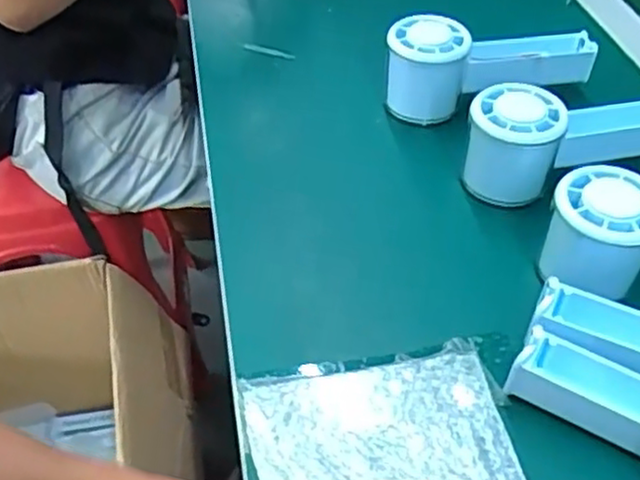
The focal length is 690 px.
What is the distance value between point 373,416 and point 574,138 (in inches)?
8.70

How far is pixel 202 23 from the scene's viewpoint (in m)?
0.624

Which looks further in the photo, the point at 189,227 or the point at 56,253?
the point at 189,227

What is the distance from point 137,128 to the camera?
30.50 inches

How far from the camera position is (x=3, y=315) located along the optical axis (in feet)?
2.778

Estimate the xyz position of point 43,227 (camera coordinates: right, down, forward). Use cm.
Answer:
(-34.8, -1.5, 86.3)

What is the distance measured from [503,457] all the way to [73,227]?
0.681m

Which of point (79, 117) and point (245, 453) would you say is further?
point (79, 117)

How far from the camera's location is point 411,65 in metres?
0.475

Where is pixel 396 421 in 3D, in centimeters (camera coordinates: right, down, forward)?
(3.7, 8.8, 33.4)

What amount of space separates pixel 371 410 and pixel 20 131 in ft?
1.998

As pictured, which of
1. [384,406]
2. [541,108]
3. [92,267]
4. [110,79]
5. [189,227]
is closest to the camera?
[384,406]

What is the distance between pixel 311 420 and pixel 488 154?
197mm

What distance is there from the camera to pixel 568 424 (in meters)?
0.336

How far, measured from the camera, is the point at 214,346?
4.147 ft

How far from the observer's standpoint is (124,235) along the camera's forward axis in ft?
2.994

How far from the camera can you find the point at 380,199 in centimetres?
60.3

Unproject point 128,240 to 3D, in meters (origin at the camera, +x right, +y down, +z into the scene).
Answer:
(-0.257, 0.000, 0.923)

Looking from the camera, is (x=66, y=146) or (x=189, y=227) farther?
(x=189, y=227)

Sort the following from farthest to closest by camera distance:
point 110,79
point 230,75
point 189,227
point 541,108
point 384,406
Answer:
1. point 189,227
2. point 110,79
3. point 230,75
4. point 541,108
5. point 384,406

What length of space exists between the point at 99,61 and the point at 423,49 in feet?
1.312

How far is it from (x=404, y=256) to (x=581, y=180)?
0.257 meters

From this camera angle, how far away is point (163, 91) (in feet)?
2.656
